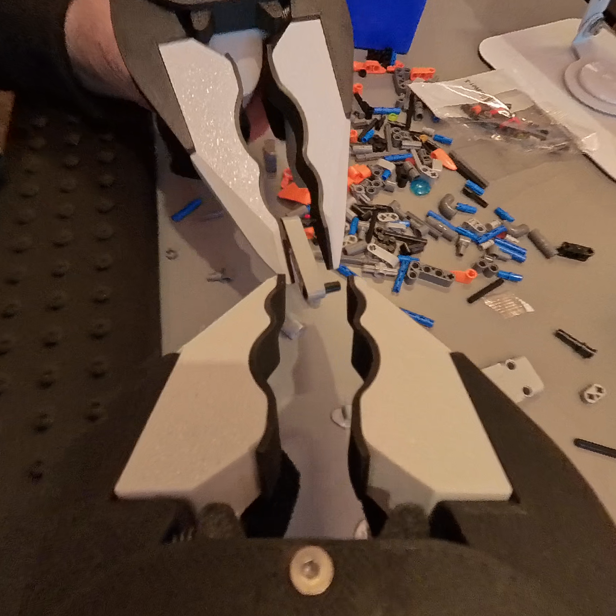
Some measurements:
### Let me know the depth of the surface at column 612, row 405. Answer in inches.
Maybe 8.6 in.

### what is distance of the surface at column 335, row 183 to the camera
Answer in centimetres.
I'd estimate 16.1 cm.

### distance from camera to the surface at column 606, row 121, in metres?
0.336 m or so.

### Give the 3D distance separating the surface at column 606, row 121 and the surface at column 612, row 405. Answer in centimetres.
Just about 27.3 cm.

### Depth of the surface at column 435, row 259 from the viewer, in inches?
Estimated at 10.2 in.

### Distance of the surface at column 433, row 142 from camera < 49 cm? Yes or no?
yes

